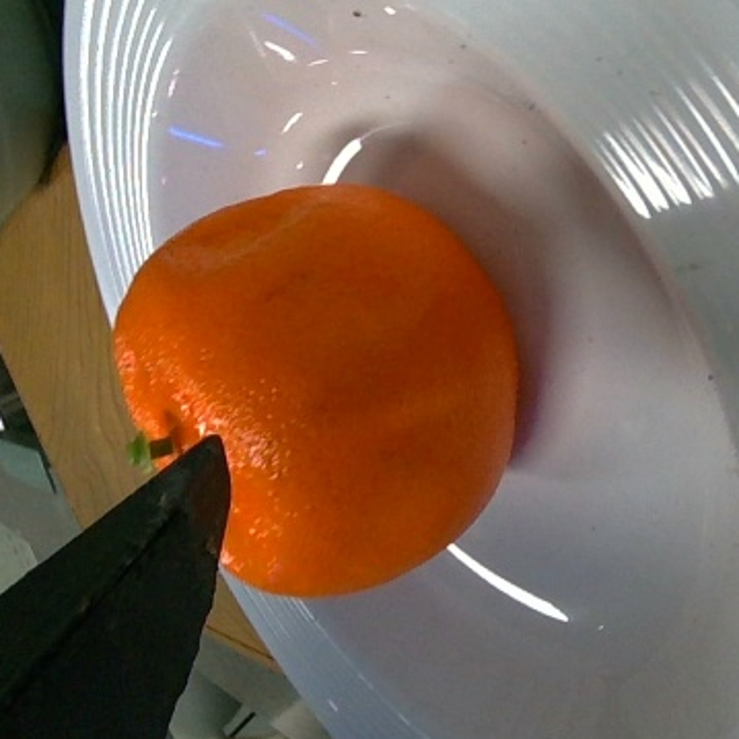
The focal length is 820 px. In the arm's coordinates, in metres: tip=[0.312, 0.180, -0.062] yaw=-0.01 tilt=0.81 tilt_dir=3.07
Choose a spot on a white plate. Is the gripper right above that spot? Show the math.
White plate: at (711, 470)
Where the gripper would land: (696, 358)
Offset right in the image ≈ 0.006 m
Offset up in the image ≈ -0.017 m
Image right, in the arm's axes = (cos(yaw), sin(yaw)) = (cos(-0.01), sin(-0.01)) = (1.000, -0.010)
Image up, in the arm's axes = (-sin(yaw), cos(yaw)) = (0.010, 1.000)
Move = offset right × image right + offset up × image up = 0.006 × (1.000, -0.010) + (-0.017) × (0.010, 1.000) = (0.006, -0.017) m
New position = tip + move = (0.312, 0.180) + (0.006, -0.017) = (0.318, 0.163) m
Length of the move = √(0.006² + (-0.017)²) = 0.018 m
Lined up (within 0.02 m)? 0.018 < 0.02, so yes
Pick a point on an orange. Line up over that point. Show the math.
Orange: at (311, 326)
Where the gripper would land: (696, 358)
Offset right in the image ≈ -0.042 m
Offset up in the image ≈ 0.002 m
Image right, in the arm's axes = (cos(yaw), sin(yaw)) = (cos(-0.01), sin(-0.01)) = (1.000, -0.010)
Image up, in the arm's axes = (-sin(yaw), cos(yaw)) = (0.010, 1.000)
Move = offset right × image right + offset up × image up = -0.042 × (1.000, -0.010) + 0.002 × (0.010, 1.000) = (-0.042, 0.002) m
New position = tip + move = (0.312, 0.180) + (-0.042, 0.002) = (0.270, 0.182) m
Length of the move = √((-0.042)² + 0.002²) = 0.042 m
Lined up before the move (within 0.02 m)? 0.042 ≥ 0.02, so no
